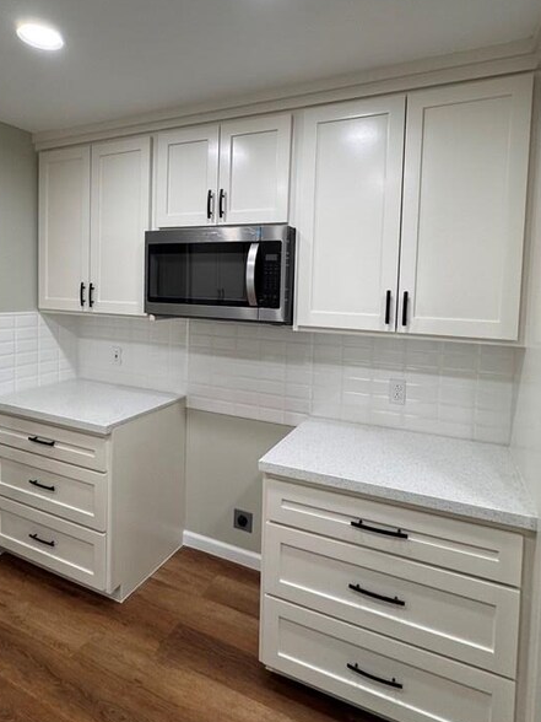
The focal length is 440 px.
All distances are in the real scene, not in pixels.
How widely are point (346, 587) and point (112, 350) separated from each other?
76.2 inches

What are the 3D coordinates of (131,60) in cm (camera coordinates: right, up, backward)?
(-55, 120, -159)

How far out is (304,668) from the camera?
180cm

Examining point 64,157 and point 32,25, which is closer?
point 32,25

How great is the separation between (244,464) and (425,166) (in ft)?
5.82

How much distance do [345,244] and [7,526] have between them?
233cm

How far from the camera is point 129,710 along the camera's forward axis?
178cm

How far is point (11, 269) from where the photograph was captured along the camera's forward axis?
2.45m

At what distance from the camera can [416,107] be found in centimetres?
161

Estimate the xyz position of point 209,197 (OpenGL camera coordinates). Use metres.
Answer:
(-0.30, 0.80, -2.01)

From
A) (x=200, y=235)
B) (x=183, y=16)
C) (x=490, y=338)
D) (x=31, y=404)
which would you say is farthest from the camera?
(x=31, y=404)

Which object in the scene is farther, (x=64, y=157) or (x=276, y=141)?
(x=64, y=157)

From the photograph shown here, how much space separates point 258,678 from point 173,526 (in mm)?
950

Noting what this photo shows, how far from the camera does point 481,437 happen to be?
2.00 metres

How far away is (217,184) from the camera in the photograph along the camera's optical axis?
6.53 ft

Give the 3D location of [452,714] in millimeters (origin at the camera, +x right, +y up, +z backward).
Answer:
(584, -1122, -1589)

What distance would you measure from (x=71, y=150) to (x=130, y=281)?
878 mm

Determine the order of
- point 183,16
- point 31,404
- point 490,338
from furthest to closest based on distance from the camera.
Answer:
point 31,404 > point 490,338 > point 183,16

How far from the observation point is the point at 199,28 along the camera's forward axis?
53.8 inches

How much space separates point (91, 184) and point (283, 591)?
2208 mm

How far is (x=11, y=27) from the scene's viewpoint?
1365mm

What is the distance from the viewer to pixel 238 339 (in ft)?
7.97

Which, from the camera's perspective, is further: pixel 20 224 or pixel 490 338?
pixel 20 224
